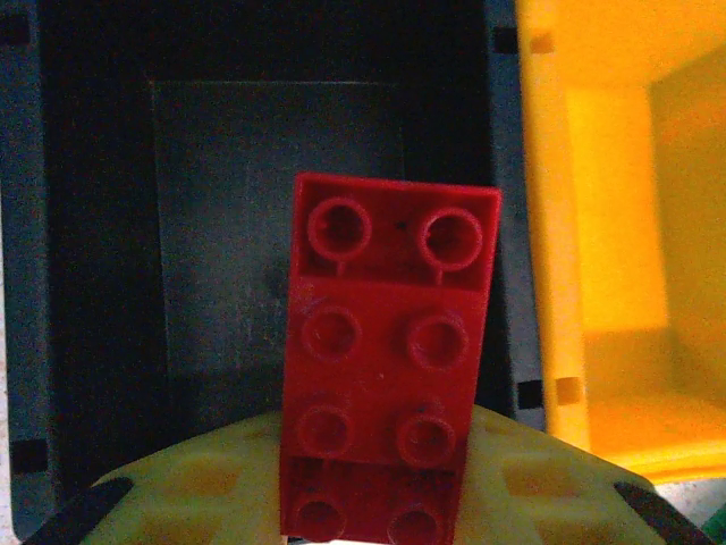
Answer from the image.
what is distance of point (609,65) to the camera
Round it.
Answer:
18 cm.
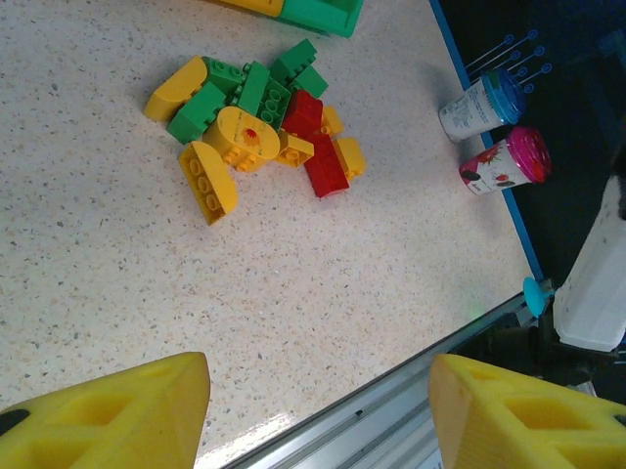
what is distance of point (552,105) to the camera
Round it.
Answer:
71 cm.
